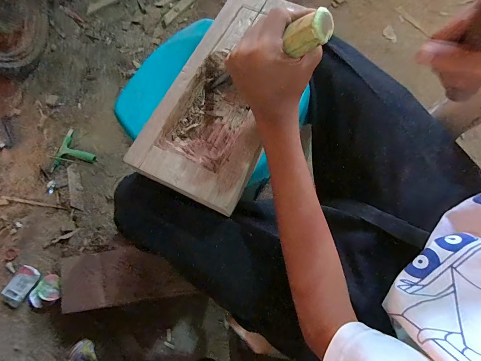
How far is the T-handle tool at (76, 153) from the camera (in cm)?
88.2
